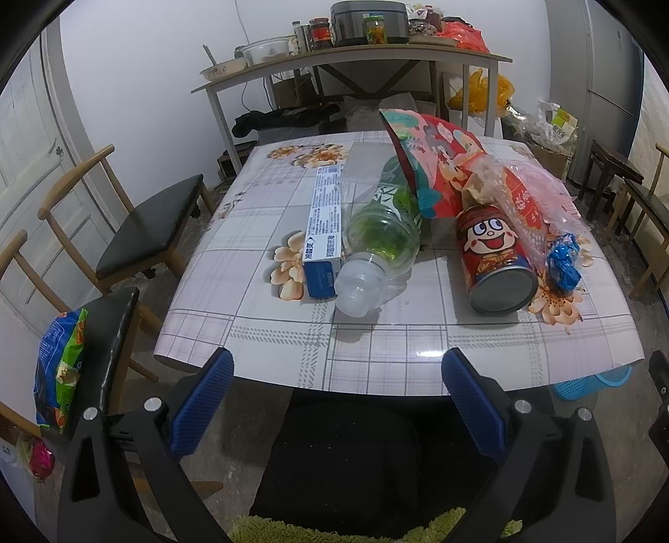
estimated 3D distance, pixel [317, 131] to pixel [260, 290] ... 94 cm
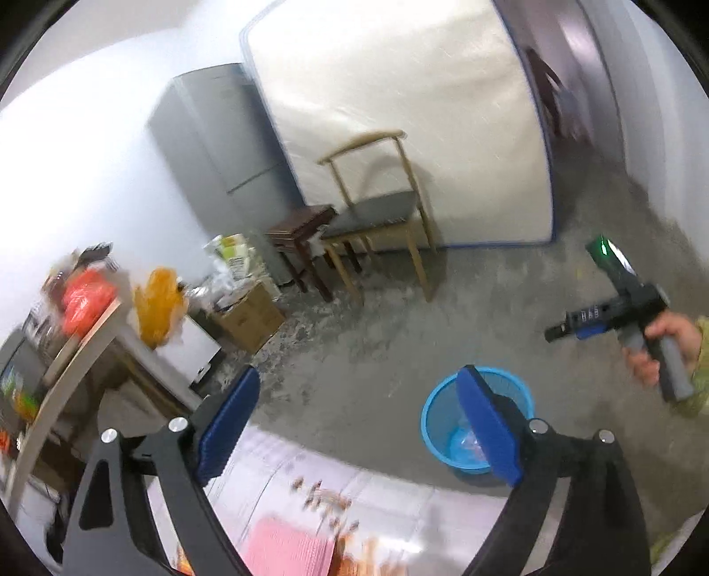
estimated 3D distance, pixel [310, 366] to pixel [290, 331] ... 32 cm
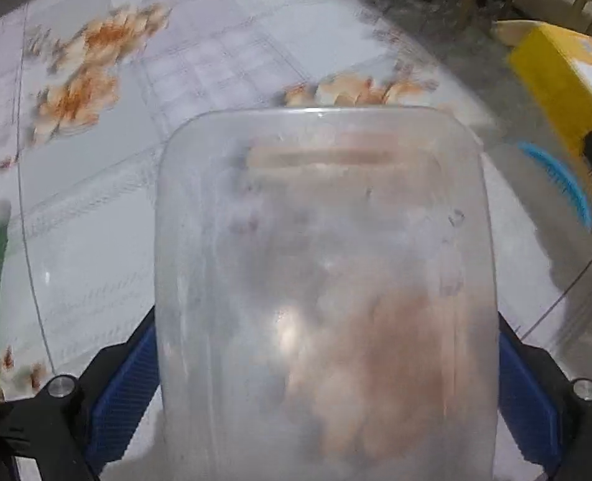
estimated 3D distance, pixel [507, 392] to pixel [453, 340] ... 3 cm
